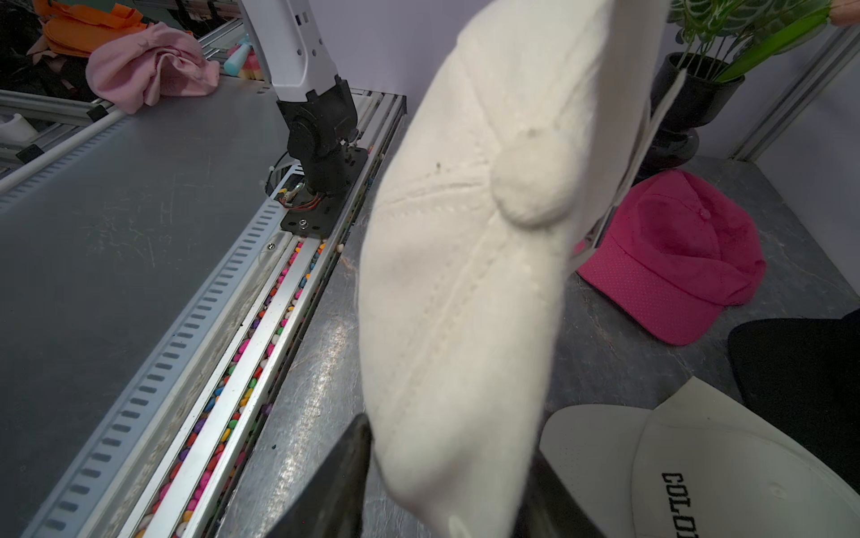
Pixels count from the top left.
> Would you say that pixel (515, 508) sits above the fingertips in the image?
no
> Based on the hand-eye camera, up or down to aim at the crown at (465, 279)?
up
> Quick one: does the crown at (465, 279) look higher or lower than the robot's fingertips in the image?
higher
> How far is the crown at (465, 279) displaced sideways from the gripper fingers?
right 0.006 metres
